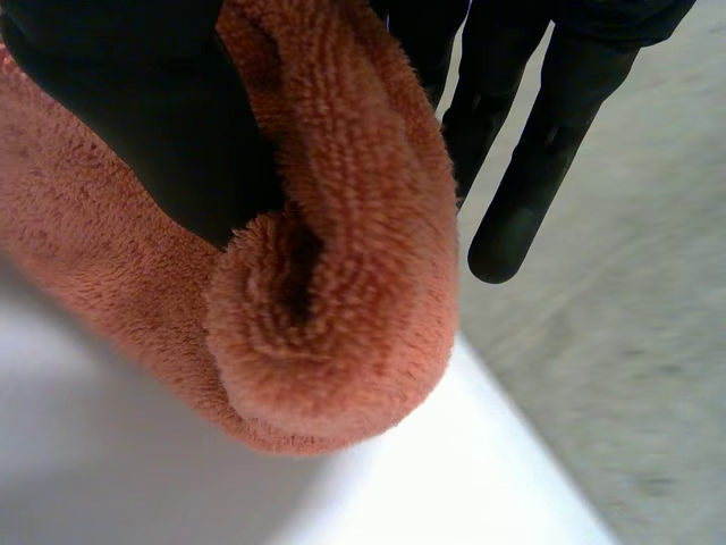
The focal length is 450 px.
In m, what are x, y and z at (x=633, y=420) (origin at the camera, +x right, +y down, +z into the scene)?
(0.307, 0.170, 0.495)

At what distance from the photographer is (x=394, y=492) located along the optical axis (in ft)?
0.723

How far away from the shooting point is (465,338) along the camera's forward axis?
2.025ft

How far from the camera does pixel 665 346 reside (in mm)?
496

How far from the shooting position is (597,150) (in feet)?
1.918

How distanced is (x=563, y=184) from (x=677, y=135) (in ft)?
0.450

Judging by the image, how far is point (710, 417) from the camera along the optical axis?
0.461 m

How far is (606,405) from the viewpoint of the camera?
51.2cm

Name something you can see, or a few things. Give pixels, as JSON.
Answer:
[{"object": "towel", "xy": [342, 285]}]

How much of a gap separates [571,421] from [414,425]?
332 millimetres

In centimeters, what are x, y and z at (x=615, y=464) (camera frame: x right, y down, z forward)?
(28.6, 21.9, 49.4)

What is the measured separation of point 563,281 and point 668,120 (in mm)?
234

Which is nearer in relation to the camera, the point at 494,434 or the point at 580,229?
the point at 494,434

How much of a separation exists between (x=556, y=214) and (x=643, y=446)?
29.3cm

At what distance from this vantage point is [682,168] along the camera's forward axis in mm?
527

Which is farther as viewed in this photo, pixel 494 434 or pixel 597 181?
pixel 597 181

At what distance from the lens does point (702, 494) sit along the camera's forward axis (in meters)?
0.450
